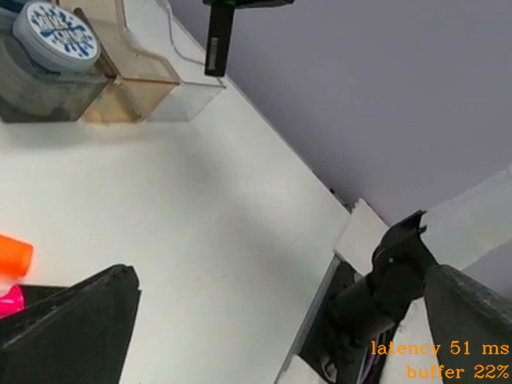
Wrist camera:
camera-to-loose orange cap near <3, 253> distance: 34.5 cm.
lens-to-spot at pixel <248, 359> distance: 44.8 cm.
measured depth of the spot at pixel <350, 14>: 73.7 cm.
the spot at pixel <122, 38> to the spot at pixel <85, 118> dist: 11.0 cm.
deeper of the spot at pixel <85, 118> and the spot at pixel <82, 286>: The spot at pixel <85, 118>.
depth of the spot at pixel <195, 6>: 81.5 cm.
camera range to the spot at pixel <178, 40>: 73.4 cm.
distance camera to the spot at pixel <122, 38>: 55.7 cm.
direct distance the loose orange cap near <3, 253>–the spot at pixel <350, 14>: 57.2 cm.
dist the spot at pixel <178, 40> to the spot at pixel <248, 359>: 46.5 cm.
